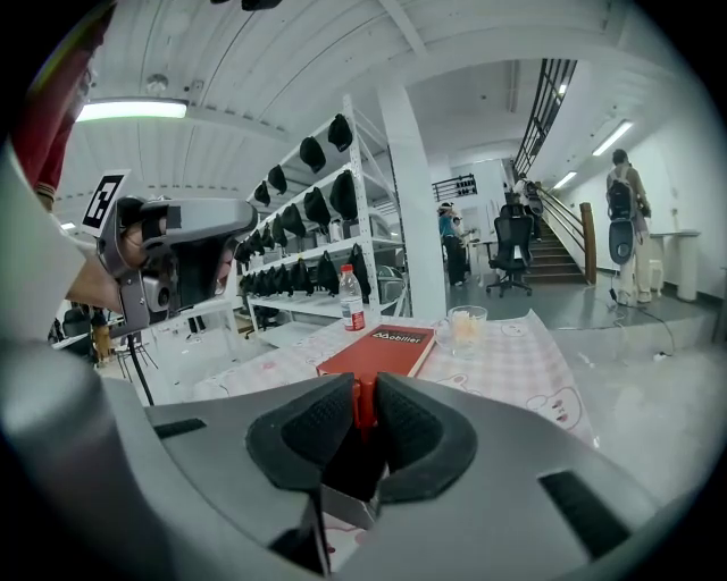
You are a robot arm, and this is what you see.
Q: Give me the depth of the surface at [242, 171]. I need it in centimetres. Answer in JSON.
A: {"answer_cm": 231.5}
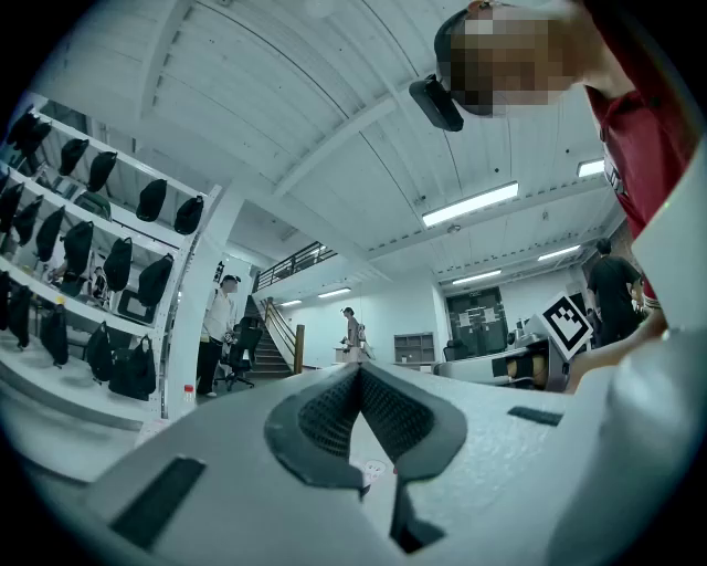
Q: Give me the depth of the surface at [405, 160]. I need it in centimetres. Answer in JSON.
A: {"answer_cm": 161.1}
